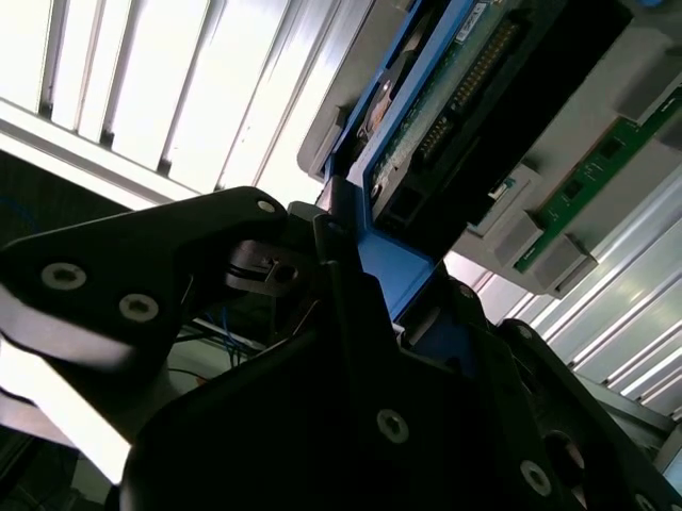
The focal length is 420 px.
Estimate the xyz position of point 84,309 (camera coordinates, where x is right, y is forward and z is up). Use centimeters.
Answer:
(-3.8, 6.3, -0.8)

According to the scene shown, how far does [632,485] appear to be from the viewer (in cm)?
8.1

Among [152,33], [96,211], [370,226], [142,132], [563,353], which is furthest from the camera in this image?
[96,211]

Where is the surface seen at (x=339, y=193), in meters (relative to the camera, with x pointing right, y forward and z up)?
(0.000, 0.139, 0.020)

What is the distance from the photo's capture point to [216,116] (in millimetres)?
263

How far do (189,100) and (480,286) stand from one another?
0.240 m

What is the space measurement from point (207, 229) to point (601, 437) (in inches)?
3.86

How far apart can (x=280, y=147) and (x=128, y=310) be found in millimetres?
219

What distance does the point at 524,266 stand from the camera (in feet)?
0.882

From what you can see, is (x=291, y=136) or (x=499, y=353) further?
(x=291, y=136)

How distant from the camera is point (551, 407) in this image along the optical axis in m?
0.101

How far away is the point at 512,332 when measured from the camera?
119mm

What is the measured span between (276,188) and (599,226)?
0.218 meters

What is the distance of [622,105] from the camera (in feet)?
0.777

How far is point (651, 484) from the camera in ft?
0.275

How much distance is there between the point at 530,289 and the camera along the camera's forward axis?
308 mm

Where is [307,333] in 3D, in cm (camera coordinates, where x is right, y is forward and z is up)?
(-0.6, 8.4, -1.6)

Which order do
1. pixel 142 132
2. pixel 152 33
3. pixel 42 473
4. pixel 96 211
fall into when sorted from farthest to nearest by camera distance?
pixel 42 473 > pixel 96 211 > pixel 142 132 > pixel 152 33

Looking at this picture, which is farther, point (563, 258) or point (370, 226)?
point (563, 258)

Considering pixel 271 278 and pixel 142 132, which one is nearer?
pixel 271 278

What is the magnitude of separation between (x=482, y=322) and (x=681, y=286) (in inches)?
11.41

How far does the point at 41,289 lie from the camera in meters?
0.063

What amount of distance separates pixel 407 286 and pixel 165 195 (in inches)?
8.97
